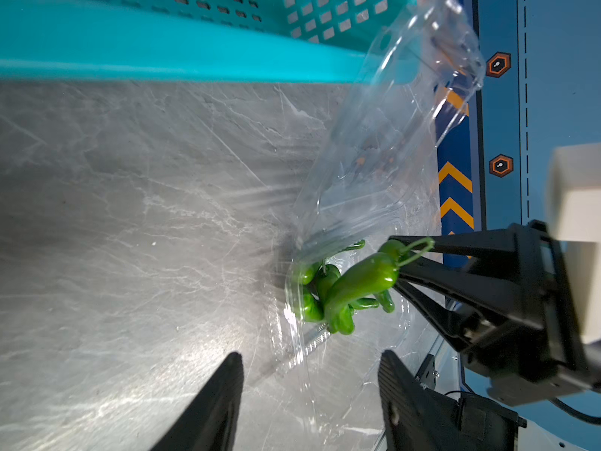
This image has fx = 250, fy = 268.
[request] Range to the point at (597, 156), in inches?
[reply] Close to 4.1 inches.
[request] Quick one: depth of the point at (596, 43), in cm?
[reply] About 40.6 centimetres from the camera.
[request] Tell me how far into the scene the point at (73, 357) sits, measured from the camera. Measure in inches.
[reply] The point at (73, 357) sits about 5.1 inches away.
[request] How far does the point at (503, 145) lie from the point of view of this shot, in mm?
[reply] Maybe 519 millimetres.
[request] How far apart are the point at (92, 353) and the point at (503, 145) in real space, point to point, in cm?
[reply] Approximately 70.3 centimetres.
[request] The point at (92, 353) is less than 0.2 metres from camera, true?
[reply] Yes.
